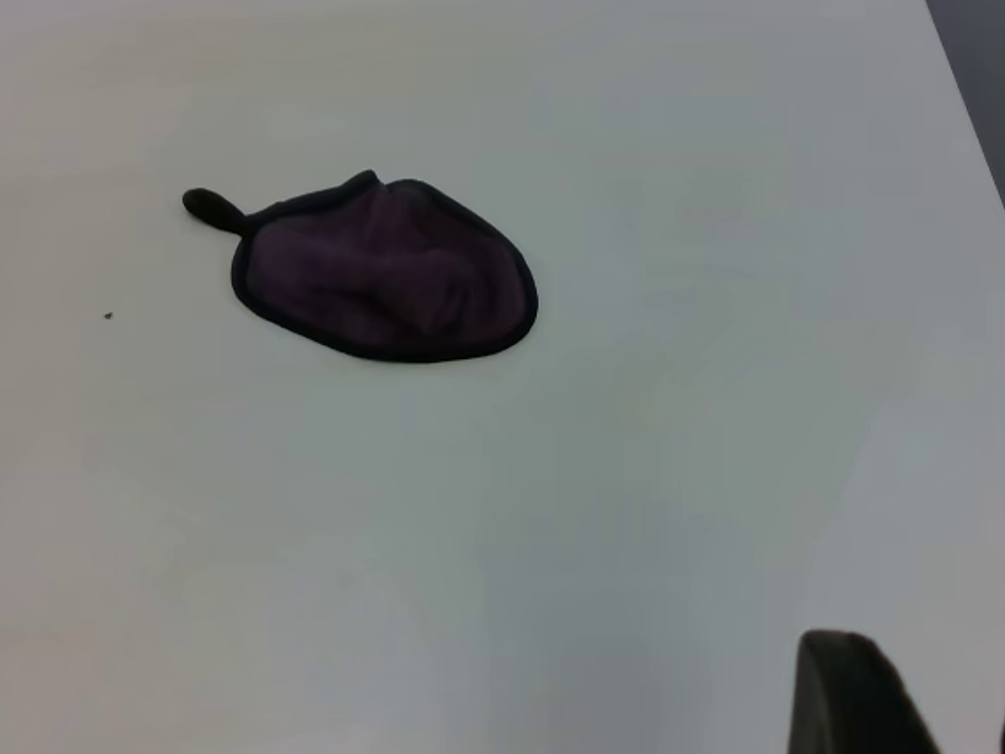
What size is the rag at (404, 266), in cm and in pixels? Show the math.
True span ≈ 16.1 cm
Edge pixels: (232, 266), (527, 266)
Span in pixels = 527 - 232 = 295 px
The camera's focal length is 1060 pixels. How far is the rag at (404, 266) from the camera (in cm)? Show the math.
Distance from the camera = focal length × true span / span in pixels = 1060 × 16.1 / 295 = 57.9 cm
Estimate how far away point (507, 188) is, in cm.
63.2
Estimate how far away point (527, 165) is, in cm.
64.3
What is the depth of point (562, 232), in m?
0.617
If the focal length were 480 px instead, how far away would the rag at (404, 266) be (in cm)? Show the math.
Distance from the camera = focal length × true span / span in pixels = 480 × 16.1 / 295 = 26.2 cm
